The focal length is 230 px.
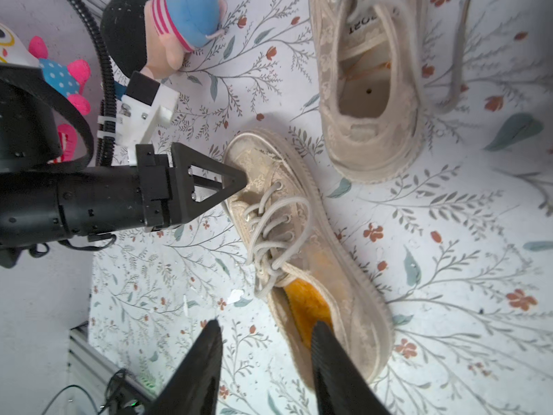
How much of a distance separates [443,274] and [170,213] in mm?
233

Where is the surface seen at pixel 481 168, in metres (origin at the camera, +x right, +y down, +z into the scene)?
(0.161, -0.029, 0.190)

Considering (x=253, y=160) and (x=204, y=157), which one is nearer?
(x=204, y=157)

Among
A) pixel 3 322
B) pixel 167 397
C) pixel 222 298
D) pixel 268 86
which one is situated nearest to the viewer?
pixel 167 397

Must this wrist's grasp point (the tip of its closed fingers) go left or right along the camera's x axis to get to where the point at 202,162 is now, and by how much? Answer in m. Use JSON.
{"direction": "left", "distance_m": 0.070}

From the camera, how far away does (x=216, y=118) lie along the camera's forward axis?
33.3cm

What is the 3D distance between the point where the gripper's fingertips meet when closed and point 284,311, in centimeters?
14.4

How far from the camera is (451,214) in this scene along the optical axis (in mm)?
198

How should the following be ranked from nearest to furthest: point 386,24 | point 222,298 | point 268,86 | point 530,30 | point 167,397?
point 167,397 → point 386,24 → point 530,30 → point 268,86 → point 222,298

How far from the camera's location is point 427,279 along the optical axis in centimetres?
20.5

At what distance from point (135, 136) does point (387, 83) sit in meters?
0.236

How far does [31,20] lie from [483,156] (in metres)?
0.803

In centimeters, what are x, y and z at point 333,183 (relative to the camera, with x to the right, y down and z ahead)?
(5.9, -2.4, 24.7)

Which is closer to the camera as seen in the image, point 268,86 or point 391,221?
point 391,221

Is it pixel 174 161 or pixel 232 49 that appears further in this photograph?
pixel 232 49

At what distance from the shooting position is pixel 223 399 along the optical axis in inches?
12.12

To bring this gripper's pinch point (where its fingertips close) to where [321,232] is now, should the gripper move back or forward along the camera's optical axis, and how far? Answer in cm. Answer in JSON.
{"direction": "forward", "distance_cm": 12.2}

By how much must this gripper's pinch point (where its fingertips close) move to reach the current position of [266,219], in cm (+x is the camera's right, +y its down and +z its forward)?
(-0.6, -3.9, 11.8)

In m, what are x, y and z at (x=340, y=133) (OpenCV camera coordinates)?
(0.045, -0.050, 0.169)

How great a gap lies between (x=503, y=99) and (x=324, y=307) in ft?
0.692

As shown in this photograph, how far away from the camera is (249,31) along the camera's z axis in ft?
1.009

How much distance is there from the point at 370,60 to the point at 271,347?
0.295m

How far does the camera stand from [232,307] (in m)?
0.305

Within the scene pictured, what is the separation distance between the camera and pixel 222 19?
333 millimetres

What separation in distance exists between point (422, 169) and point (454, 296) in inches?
3.95

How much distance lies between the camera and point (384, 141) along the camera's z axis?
15.9 centimetres

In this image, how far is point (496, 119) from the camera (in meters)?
0.186
